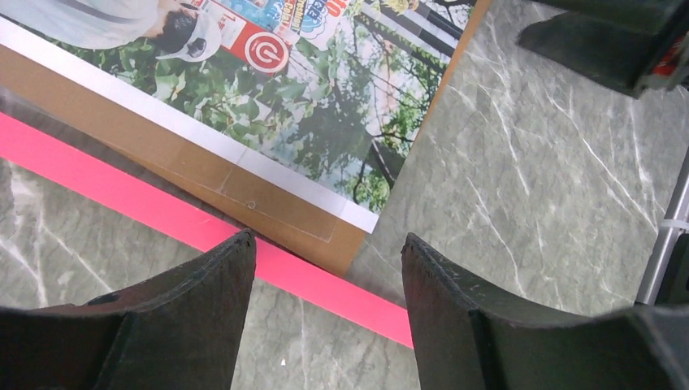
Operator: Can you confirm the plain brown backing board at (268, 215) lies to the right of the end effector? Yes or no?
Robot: No
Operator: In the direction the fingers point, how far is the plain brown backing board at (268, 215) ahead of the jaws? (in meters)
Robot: 0.052 m
